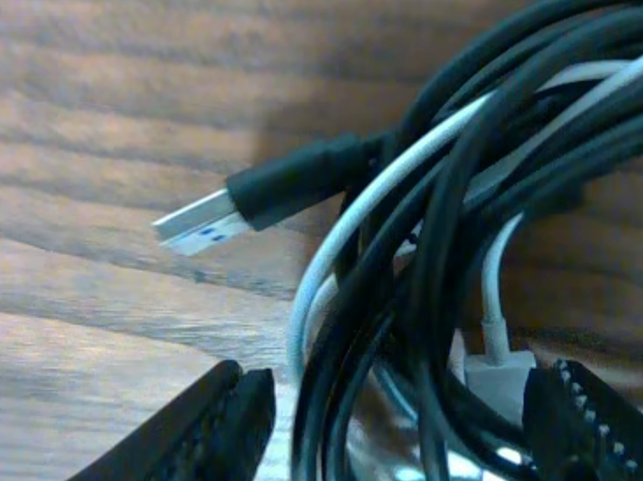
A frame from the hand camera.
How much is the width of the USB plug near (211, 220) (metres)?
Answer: Close to 0.011 metres.
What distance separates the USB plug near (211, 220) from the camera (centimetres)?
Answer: I'd estimate 11.4 centimetres.
